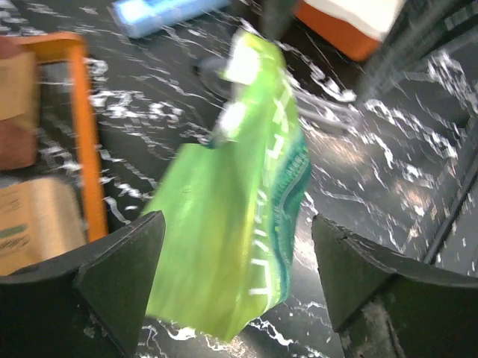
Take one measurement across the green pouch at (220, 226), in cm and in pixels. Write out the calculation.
True size ≈ 19.2 cm
Endpoints: (202, 331), (255, 36)
Size in the image = √((255 - 202)² + (331 - 36)²) = 300 px
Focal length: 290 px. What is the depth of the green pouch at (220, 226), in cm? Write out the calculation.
Depth = focal length · true size / size in the image = 290 · 19.2 / 300 = 18.6 cm
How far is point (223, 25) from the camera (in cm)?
44.5
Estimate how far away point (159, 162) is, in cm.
39.3
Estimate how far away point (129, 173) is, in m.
0.388
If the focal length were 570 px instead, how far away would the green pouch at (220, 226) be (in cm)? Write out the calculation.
Depth = focal length · true size / size in the image = 570 · 19.2 / 300 = 36.5 cm
